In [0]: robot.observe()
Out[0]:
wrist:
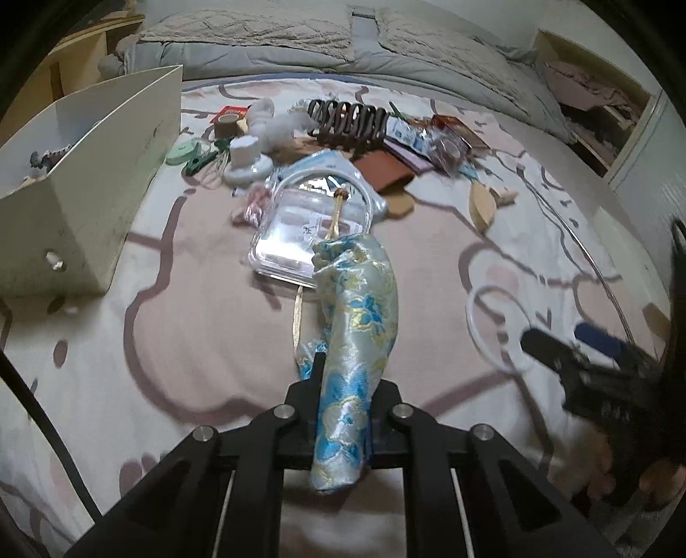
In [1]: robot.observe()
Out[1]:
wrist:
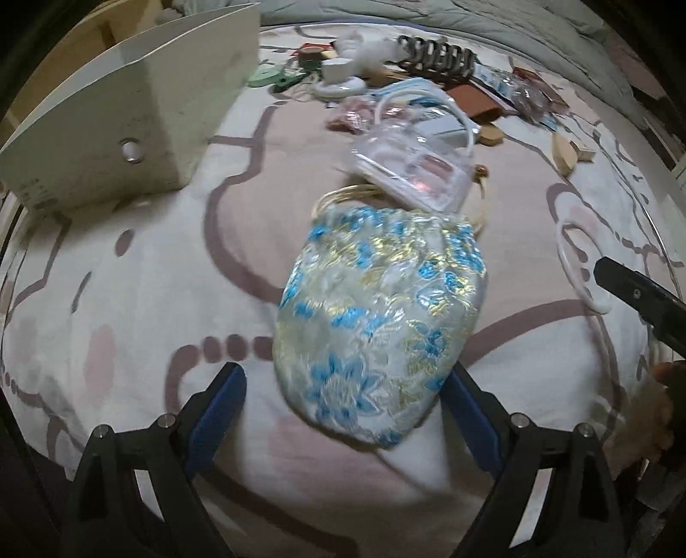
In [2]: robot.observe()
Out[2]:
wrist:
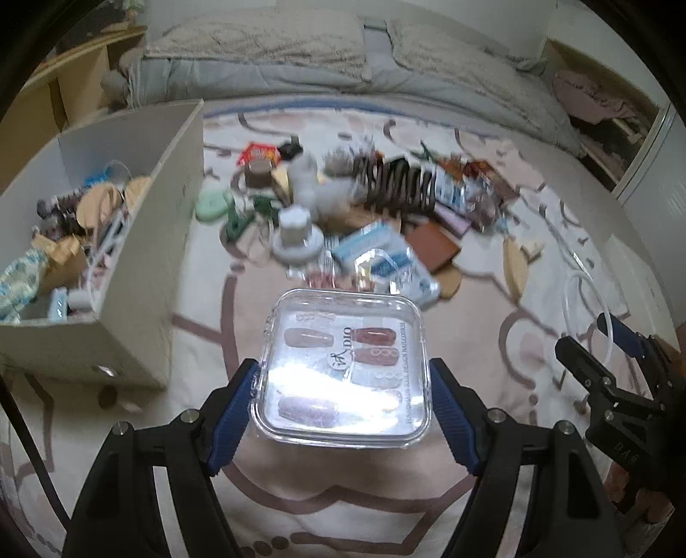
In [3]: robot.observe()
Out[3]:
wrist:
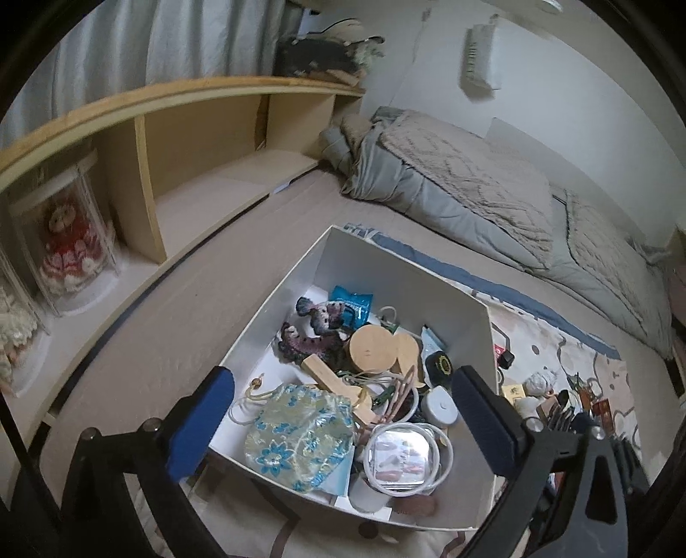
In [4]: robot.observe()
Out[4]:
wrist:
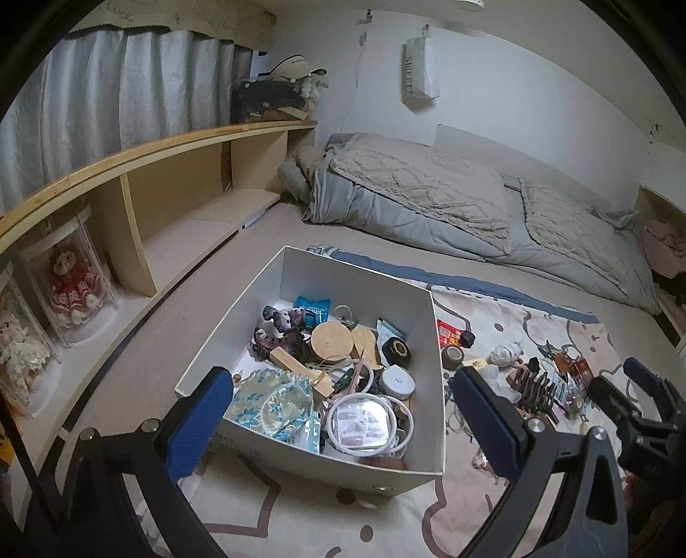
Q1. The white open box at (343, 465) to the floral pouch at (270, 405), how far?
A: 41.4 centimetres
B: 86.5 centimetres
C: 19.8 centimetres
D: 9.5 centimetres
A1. D: 9.5 centimetres

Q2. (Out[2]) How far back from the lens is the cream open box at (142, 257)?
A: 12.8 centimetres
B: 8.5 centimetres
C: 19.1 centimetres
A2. A: 12.8 centimetres

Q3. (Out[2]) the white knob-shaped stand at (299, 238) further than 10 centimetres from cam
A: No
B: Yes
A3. B: Yes

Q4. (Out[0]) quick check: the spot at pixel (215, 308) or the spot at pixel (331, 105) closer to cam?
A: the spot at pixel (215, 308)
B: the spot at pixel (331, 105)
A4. A: the spot at pixel (215, 308)

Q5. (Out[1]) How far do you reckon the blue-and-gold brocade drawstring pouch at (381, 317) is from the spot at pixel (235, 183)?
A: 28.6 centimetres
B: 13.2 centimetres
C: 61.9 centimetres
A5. B: 13.2 centimetres

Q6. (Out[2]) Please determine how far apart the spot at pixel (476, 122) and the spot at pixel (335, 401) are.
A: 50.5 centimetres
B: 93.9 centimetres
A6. B: 93.9 centimetres

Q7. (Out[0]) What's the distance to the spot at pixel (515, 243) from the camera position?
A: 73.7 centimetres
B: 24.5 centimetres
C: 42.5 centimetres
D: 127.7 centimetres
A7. B: 24.5 centimetres

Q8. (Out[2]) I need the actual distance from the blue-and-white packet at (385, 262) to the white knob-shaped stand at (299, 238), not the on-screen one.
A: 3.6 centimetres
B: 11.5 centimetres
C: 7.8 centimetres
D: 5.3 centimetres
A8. C: 7.8 centimetres

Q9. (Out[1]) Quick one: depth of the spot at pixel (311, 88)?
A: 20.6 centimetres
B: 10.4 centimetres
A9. A: 20.6 centimetres

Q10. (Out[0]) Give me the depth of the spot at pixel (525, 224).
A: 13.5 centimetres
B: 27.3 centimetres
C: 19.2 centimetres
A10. B: 27.3 centimetres

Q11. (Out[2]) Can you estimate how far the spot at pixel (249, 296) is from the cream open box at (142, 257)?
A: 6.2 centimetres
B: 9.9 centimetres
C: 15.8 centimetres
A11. B: 9.9 centimetres

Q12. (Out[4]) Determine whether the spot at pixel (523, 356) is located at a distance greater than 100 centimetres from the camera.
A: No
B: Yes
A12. A: No

